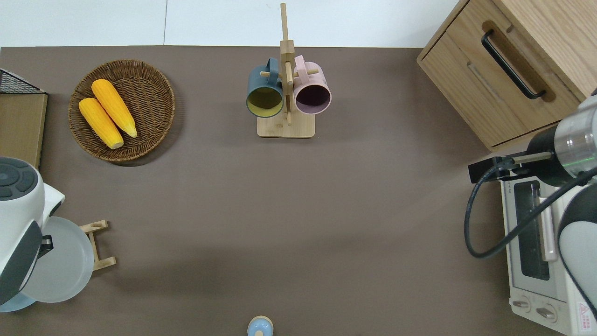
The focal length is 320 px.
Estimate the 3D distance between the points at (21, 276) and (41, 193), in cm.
10.2
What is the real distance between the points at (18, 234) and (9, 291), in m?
0.065
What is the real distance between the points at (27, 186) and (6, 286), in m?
0.116
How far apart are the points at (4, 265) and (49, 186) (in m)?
0.209
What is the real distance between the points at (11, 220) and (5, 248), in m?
0.032
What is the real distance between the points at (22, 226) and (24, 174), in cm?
6.4
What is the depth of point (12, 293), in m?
0.384
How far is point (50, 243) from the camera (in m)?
0.598
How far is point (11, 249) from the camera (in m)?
0.380
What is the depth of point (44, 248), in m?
0.593
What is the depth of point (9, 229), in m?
0.379
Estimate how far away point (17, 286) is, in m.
0.384
